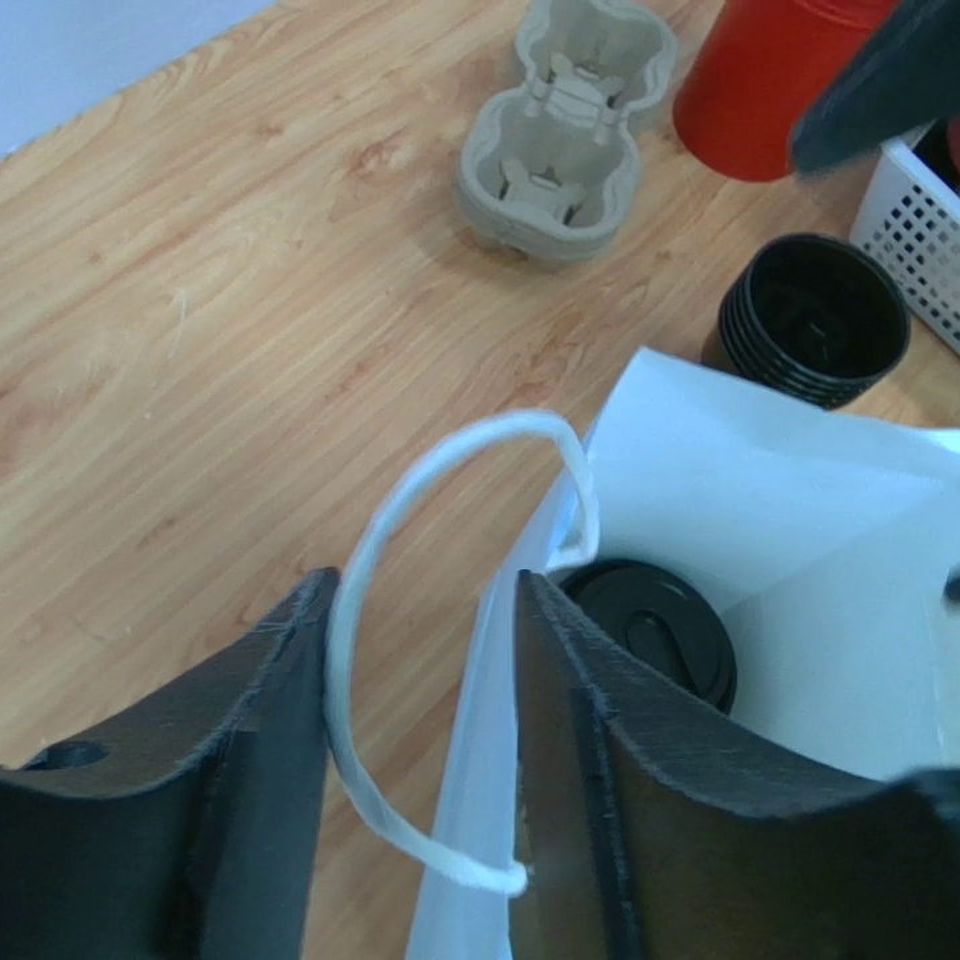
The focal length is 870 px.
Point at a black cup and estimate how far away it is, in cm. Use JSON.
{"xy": [811, 335], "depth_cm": 49.3}
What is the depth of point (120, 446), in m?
0.485
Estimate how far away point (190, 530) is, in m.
0.473
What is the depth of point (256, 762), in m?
0.079
